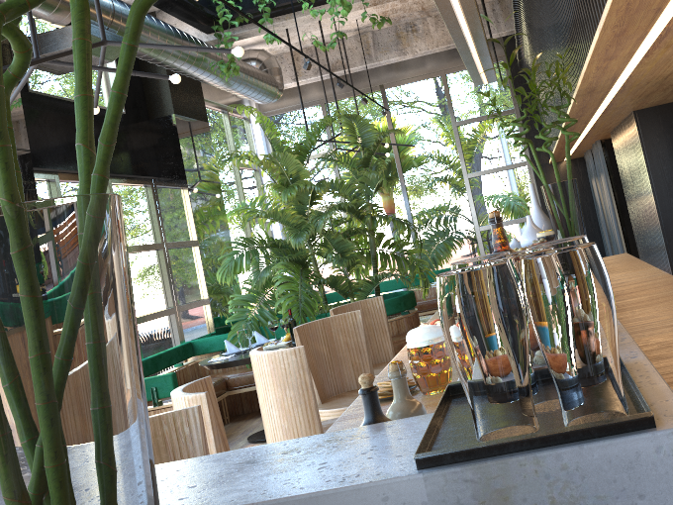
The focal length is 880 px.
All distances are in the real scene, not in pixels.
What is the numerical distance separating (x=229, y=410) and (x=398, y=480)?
8.70 meters

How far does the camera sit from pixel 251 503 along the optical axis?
1.07 m

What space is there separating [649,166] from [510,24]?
19.9 feet

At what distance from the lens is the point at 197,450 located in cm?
257

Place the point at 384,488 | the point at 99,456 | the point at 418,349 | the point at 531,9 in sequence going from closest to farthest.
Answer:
the point at 99,456 < the point at 384,488 < the point at 418,349 < the point at 531,9

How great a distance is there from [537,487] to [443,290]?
0.24 m

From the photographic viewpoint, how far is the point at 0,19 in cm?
84

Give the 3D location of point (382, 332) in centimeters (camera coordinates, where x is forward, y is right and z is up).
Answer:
(563, 30, -50)

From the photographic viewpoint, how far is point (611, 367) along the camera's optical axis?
3.36 feet

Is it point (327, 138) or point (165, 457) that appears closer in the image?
point (165, 457)

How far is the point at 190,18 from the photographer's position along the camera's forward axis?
8.80 metres

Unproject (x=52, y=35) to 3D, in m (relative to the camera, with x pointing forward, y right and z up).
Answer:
(6.58, -2.11, 1.62)

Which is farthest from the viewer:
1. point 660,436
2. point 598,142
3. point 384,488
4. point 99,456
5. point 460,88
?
point 460,88

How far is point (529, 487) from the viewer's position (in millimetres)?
993

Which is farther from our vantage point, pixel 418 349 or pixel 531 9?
pixel 531 9

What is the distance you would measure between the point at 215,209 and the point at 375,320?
5038mm

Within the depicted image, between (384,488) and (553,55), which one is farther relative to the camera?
(553,55)

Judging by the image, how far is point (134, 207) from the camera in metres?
9.29

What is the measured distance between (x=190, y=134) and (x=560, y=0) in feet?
19.8

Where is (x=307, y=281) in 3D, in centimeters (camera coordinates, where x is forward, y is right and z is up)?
(955, -31, -30)

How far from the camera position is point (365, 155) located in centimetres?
978

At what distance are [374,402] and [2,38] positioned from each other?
756 millimetres

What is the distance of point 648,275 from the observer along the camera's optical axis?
3.95m
